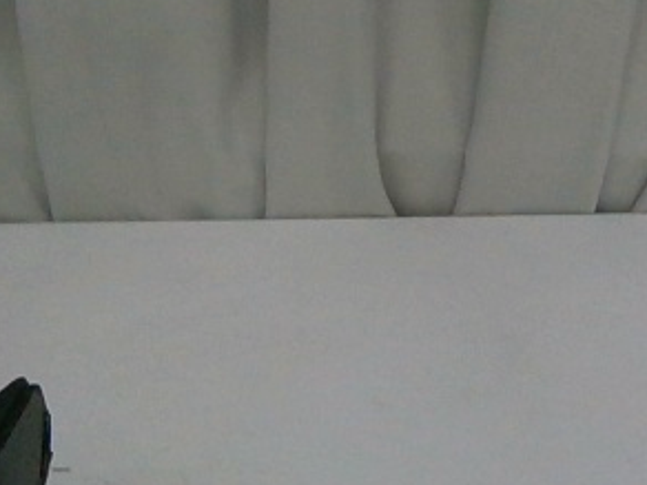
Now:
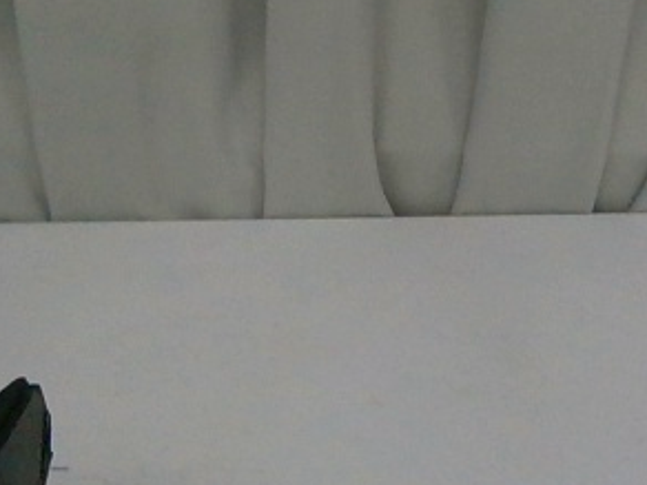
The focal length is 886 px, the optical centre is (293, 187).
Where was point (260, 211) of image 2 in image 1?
[262, 211]
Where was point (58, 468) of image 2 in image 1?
[59, 469]
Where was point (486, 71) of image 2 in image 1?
[488, 72]
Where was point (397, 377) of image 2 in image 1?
[399, 378]
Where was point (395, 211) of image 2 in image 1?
[397, 211]
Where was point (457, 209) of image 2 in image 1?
[459, 209]
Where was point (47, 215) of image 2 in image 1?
[49, 215]
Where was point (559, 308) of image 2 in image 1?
[561, 309]
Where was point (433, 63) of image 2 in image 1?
[435, 63]
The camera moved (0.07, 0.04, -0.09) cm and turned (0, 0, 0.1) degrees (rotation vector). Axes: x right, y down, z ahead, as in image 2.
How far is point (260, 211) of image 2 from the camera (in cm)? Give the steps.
Same point in image 1: (262, 211)
Lens distortion: small
Corrected for the turn = (262, 211) rotated by (0, 0, -0.1) degrees = (262, 211)
Parallax in x = 262 - 260 = 2 px, too small to triangulate
Depth ≈ 58.3 cm
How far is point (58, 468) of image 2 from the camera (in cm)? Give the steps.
Same point in image 1: (59, 469)
Lens distortion: small
Corrected for the turn = (59, 469) rotated by (0, 0, -0.1) degrees = (59, 469)
Parallax in x = 59 - 58 = 1 px, too small to triangulate
Depth ≈ 41.2 cm
